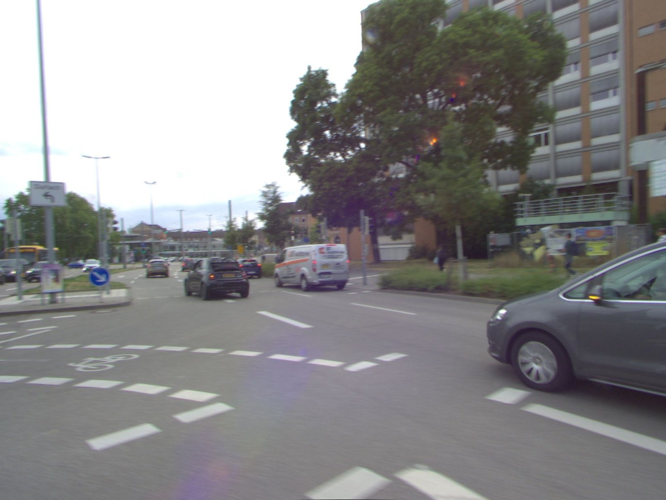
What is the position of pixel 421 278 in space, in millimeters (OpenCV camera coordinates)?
(3330, 1029, 15281)

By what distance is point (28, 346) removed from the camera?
7264 millimetres

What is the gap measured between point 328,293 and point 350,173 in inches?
543

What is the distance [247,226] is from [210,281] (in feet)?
91.3

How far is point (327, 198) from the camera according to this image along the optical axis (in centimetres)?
2878

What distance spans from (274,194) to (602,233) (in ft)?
69.7

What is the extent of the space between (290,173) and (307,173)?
174 inches

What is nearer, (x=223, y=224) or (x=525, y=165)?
(x=525, y=165)

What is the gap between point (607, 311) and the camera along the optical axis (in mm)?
3900

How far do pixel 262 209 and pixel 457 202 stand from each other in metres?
19.9

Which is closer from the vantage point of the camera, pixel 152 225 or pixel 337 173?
pixel 337 173

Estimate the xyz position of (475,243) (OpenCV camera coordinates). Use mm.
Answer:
(13292, -559, 37878)

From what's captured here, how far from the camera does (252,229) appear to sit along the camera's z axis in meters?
41.4

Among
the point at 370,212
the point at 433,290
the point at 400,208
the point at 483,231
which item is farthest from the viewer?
the point at 370,212

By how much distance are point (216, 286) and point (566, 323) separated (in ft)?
39.5

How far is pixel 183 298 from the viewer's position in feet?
51.9

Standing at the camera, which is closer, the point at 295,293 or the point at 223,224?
the point at 295,293

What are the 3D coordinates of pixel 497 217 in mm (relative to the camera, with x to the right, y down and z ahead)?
(12866, -2415, 31751)

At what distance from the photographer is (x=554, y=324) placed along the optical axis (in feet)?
13.9

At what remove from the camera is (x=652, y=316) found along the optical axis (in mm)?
3553

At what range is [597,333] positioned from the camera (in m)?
3.92

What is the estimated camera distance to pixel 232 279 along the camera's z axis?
47.9 feet

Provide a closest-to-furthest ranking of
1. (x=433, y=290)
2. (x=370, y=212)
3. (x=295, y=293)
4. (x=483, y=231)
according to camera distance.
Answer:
(x=433, y=290)
(x=295, y=293)
(x=483, y=231)
(x=370, y=212)
